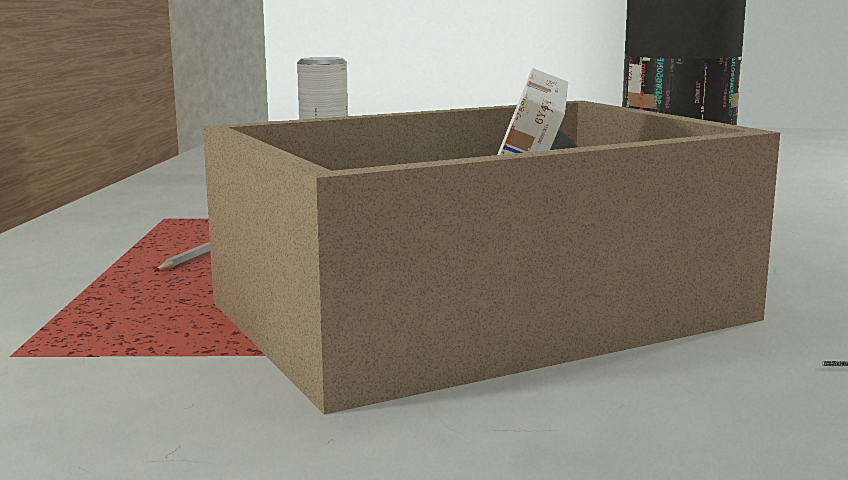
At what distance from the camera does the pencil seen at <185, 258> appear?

74.0 cm.

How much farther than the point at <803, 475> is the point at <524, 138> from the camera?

Approximately 12.7 cm.

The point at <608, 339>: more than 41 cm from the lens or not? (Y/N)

Y.

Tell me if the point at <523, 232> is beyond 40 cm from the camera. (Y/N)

Y.

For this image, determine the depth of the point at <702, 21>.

It's about 70.1 cm away.

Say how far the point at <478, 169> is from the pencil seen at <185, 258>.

It's about 32.9 cm.

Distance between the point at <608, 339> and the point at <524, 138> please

Around 12.6 cm.

